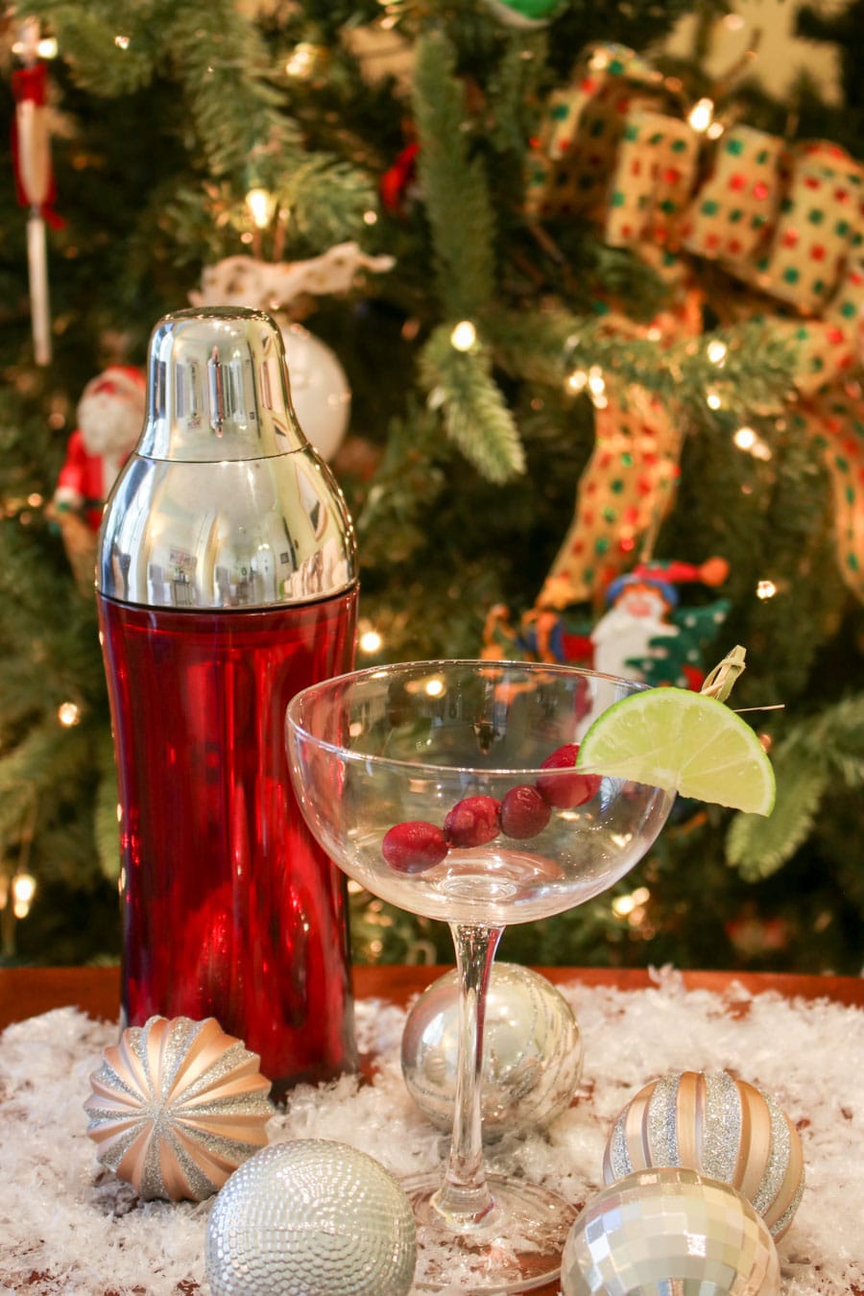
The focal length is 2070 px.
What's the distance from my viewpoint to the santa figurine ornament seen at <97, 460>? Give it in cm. about 94.4cm
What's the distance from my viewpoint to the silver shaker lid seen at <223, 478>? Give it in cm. about 59.3cm
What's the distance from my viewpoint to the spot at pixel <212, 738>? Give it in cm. about 60.8cm
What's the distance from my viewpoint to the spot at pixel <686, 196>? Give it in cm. about 93.8cm
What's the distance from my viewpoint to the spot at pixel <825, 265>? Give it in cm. about 93.3cm
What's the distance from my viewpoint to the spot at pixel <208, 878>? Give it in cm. about 62.1cm
